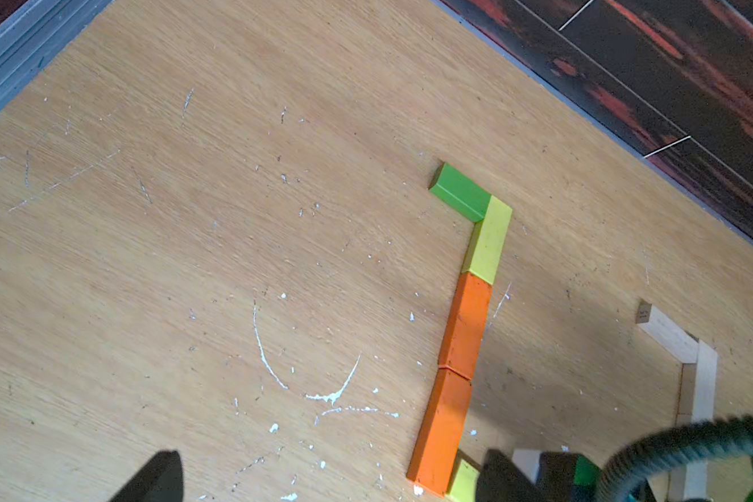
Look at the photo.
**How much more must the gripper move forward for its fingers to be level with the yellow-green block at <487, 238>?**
approx. 28.8 centimetres

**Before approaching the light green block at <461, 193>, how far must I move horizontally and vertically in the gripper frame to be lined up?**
14.3 centimetres to the right; 3.7 centimetres down

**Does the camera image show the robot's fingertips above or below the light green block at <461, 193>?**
below

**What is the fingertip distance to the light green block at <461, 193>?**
approx. 34.3 centimetres

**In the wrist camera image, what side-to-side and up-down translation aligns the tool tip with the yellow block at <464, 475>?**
11.9 centimetres to the right; 20.9 centimetres down

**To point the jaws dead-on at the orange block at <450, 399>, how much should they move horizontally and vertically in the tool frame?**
10.9 centimetres to the right; 16.2 centimetres down

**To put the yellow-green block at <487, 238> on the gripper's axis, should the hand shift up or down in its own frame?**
down

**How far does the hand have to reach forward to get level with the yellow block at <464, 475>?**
approx. 14.3 centimetres

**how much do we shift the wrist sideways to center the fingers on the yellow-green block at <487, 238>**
16.8 centimetres to the right

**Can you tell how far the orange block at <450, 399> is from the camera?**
approx. 32.4 centimetres

